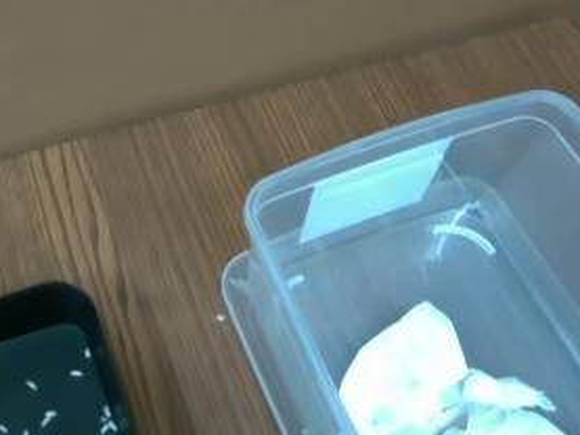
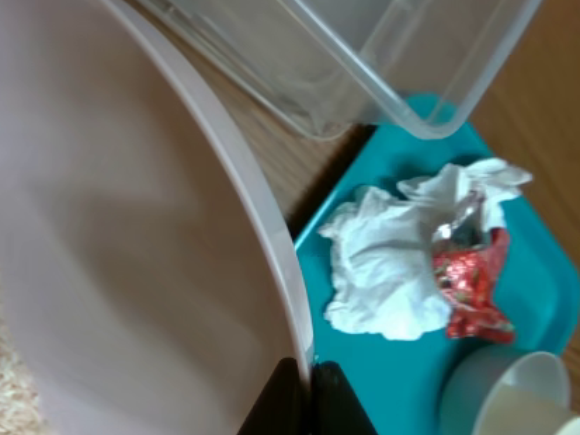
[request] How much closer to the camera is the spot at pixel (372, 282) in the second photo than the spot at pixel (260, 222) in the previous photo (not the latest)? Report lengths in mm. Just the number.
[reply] 64
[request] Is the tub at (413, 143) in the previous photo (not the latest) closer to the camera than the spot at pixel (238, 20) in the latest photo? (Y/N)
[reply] N.
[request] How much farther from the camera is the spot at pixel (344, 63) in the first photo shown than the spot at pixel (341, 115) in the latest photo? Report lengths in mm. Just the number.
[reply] 228
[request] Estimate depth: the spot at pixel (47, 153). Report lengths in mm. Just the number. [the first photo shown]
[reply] 447
